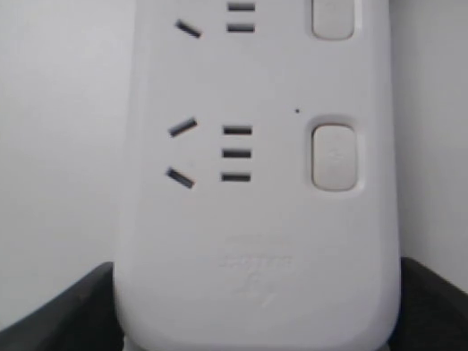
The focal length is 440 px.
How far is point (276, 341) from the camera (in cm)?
10.1
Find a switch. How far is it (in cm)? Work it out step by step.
Location: (334, 141)
Opposite edges: (334, 125), (334, 190)
Size in pixels = 190 - 125 = 65 px
Real size ≈ 1.7 cm
Depth = focal length × real size / size in pixels = 440 × 1.7 / 65 = 11.5 cm
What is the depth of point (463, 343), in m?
0.074
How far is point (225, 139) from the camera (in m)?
0.112
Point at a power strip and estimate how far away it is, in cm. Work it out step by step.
Location: (258, 252)
Opposite edges: (124, 179), (394, 179)
Size in pixels = 394 - 124 = 270 px
Real size ≈ 6.8 cm
Depth = focal length × real size / size in pixels = 440 × 6.8 / 270 = 11.1 cm
